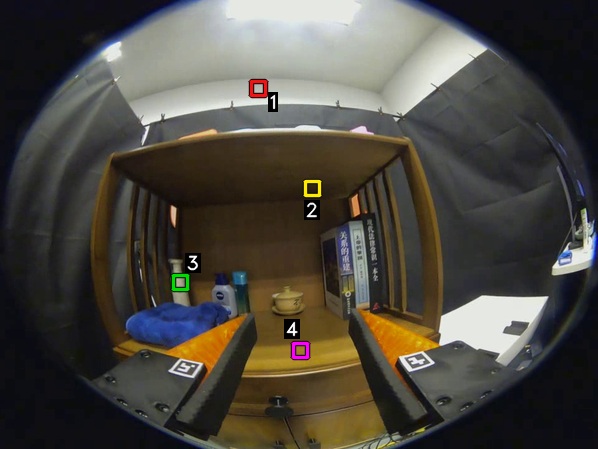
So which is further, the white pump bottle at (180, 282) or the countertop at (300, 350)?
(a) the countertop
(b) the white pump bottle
(b)
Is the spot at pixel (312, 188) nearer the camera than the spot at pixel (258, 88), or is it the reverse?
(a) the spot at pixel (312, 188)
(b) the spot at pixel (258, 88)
(a)
